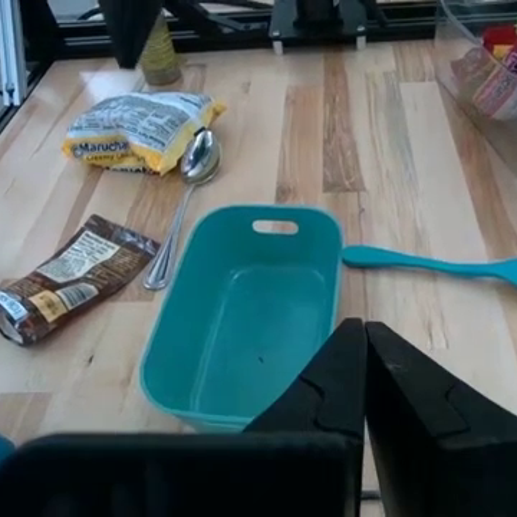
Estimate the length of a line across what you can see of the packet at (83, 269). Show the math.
Physical size ≈ 12.4 cm
Edges: (2, 333), (132, 232)
Size in the image = sqrt((132 - 2)^2 + (333 - 232)^2) = 165 px
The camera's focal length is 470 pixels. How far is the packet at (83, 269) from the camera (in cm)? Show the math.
Distance from the camera = focal length * physical size / size in the image = 470 * 12.4 / 165 = 35.3 cm
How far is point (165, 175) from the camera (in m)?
0.458
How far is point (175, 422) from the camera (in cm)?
29.7
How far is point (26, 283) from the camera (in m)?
0.344
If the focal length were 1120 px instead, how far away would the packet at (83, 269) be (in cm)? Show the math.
Distance from the camera = focal length * physical size / size in the image = 1120 * 12.4 / 165 = 84.2 cm
